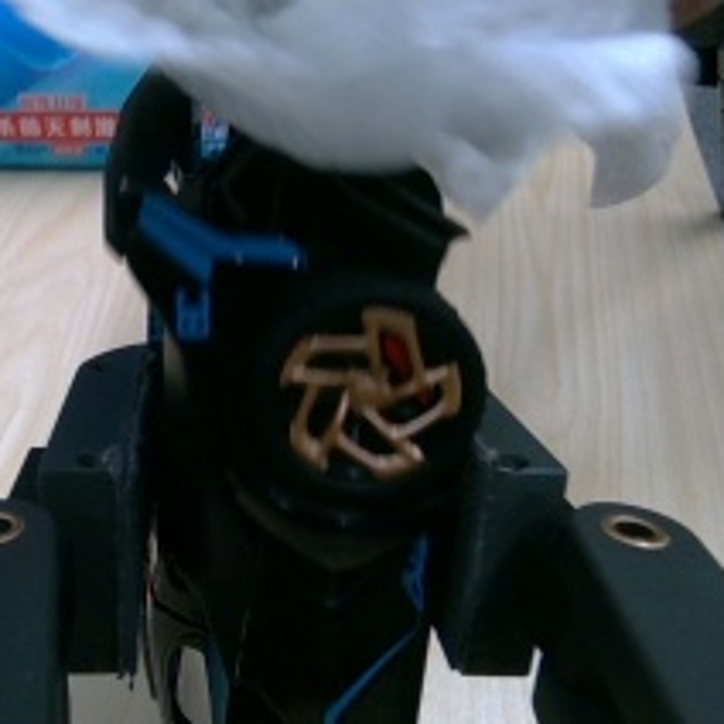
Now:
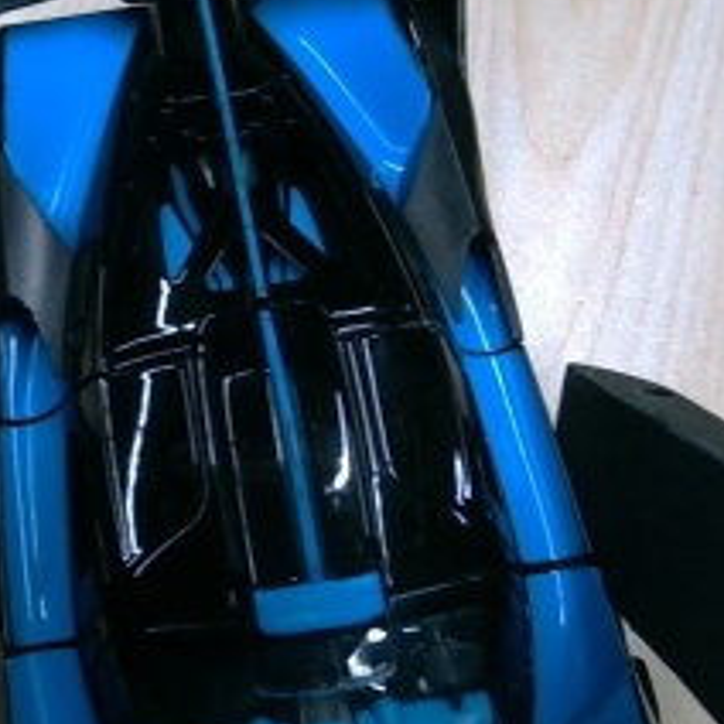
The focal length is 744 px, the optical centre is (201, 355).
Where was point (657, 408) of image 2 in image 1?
on the gripper
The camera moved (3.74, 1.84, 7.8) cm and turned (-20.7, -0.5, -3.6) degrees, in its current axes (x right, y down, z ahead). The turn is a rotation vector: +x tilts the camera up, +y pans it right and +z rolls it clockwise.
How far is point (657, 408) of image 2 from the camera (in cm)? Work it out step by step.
Same point in image 1: it moves with the camera, so can't triangulate
Estimated depth: about 7.6 cm
